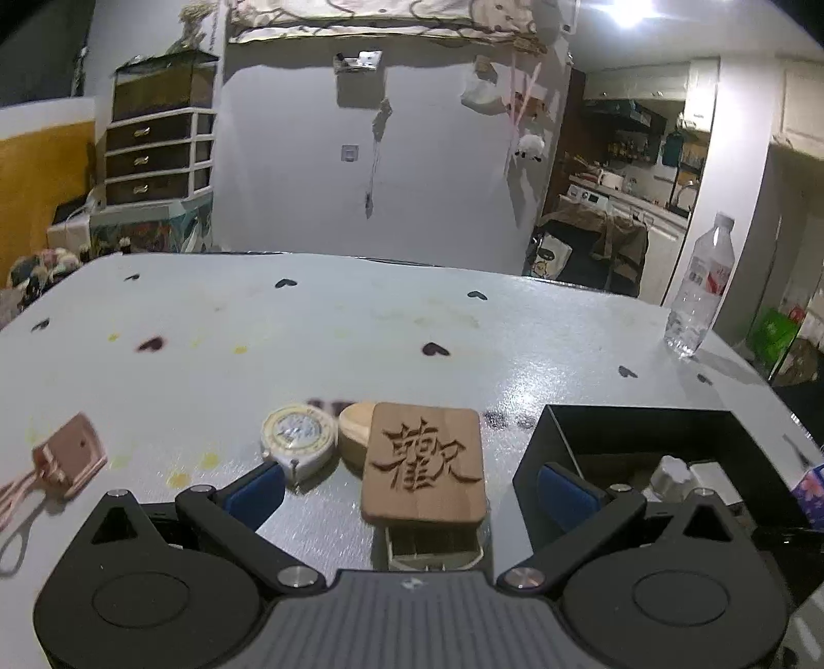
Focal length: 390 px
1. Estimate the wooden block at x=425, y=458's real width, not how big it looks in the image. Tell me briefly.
0.061 metres, roughly.
